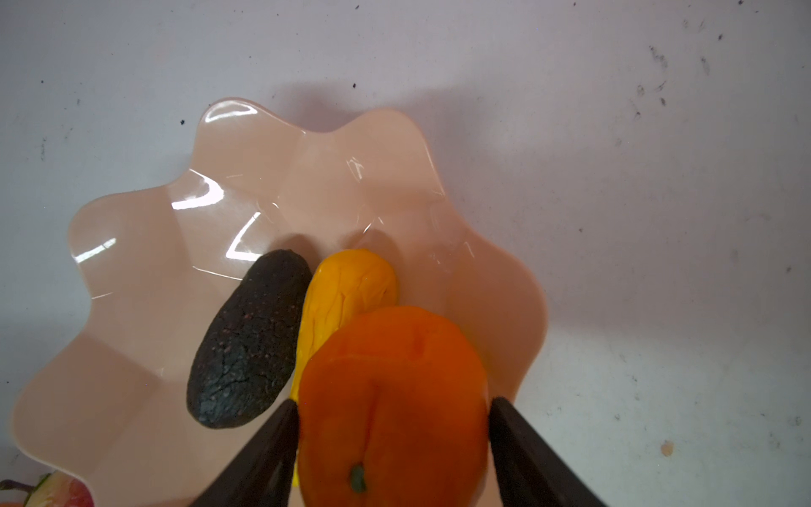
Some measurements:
The fingertips would come level with the dark avocado @ <243, 363> after a forward move of 1.7 in.
Measured against the claw, the dark avocado @ <243, 363> lies left.
In camera coordinates, the large orange @ <384, 455> has a depth of 3.0 in.
